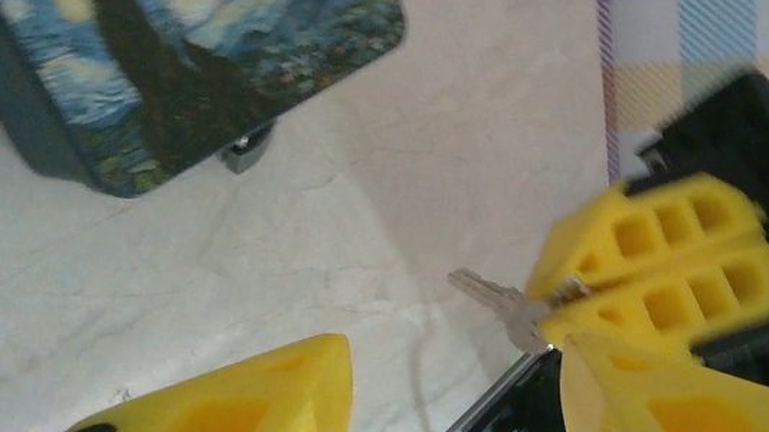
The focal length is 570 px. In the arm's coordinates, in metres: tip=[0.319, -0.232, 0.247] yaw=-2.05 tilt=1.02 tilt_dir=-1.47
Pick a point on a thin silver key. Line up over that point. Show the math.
Thin silver key: at (520, 313)
Spot straight below the gripper: (3, 252)
Error right in the image ≈ 0.059 m
Error up in the image ≈ -0.008 m
Image right, in the arm's axes = (cos(yaw), sin(yaw)) = (cos(-2.05), sin(-2.05)) = (-0.461, -0.887)
Image up, in the arm's axes = (-sin(yaw), cos(yaw)) = (0.887, -0.461)
Move = error right * image right + error up * image up = 0.059 * (-0.461, -0.887) + (-0.008) * (0.887, -0.461) = (-0.034, -0.049) m
Goal = tip + move = (0.319, -0.232) + (-0.034, -0.049) = (0.285, -0.281) m
Length of the move = sqrt((-0.034)^2 + (-0.049)^2) = 0.060 m
Lined up before moving (within 0.02 m)? 0.060 >= 0.02, so no
